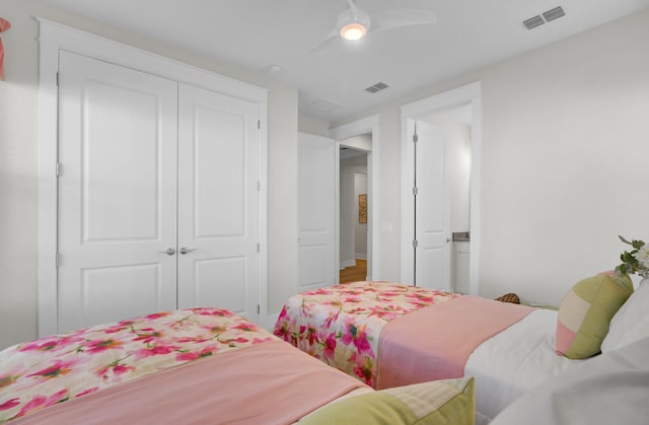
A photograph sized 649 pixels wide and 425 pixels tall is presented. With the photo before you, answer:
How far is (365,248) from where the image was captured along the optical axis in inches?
345

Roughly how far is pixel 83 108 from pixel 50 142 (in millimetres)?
350

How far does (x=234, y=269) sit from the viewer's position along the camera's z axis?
127 inches

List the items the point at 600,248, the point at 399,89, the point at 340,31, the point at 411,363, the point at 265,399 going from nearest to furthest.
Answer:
the point at 265,399 < the point at 411,363 < the point at 340,31 < the point at 600,248 < the point at 399,89

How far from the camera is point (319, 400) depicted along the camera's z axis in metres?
0.85

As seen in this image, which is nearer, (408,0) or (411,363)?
(411,363)

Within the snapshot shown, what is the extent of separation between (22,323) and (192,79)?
2.30 meters

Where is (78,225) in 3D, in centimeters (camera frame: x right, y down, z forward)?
(-185, 10, 239)

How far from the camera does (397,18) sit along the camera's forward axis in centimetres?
199

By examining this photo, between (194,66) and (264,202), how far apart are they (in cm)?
145

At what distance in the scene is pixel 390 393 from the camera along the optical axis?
2.14 feet

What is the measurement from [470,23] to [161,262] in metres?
3.21

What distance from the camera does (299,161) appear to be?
4430mm

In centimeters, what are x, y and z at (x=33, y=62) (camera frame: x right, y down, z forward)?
(-205, -106, 225)

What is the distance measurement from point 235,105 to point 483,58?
246cm

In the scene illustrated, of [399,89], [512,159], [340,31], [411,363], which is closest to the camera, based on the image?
[411,363]

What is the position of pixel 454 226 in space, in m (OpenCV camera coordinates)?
(1.96, 0.21, 4.80)

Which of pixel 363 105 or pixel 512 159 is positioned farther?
pixel 363 105

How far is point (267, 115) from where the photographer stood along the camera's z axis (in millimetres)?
3480

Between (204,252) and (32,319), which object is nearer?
(32,319)

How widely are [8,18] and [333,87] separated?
2742mm

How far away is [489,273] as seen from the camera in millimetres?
3170

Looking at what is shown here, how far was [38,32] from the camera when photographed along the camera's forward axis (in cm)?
227
